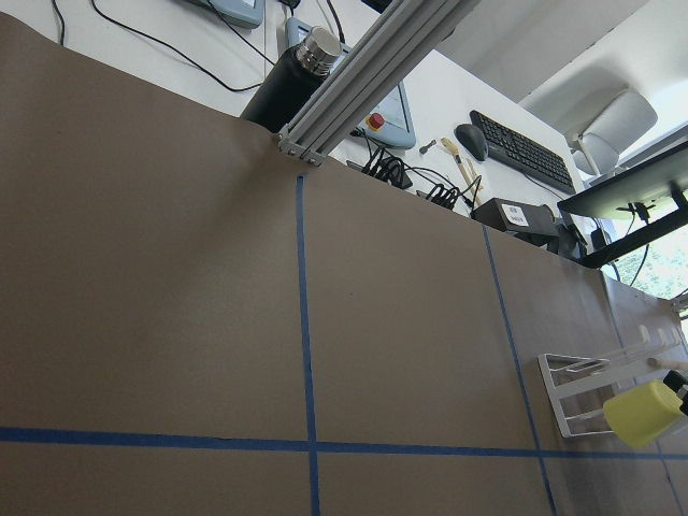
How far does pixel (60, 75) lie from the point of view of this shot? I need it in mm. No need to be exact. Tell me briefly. The image puts pixel (60, 75) at a depth of 514 mm.
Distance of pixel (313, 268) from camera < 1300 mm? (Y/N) Y
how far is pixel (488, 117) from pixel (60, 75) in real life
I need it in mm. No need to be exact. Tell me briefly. Pixel (60, 75) and pixel (488, 117) are 1114 mm apart.
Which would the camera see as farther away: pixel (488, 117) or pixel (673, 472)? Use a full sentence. Looking at pixel (488, 117) and pixel (673, 472), the one further back is pixel (488, 117).
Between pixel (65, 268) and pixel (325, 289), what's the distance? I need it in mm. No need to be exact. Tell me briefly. The Euclidean distance from pixel (65, 268) to pixel (325, 289) measures 282 mm.
